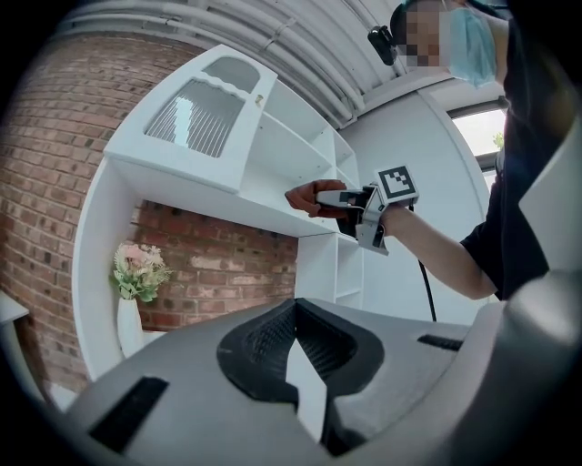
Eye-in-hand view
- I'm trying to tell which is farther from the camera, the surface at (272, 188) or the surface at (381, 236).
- The surface at (272, 188)
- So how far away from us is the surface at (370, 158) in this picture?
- 113.1 centimetres
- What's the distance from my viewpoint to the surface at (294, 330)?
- 9.7 centimetres
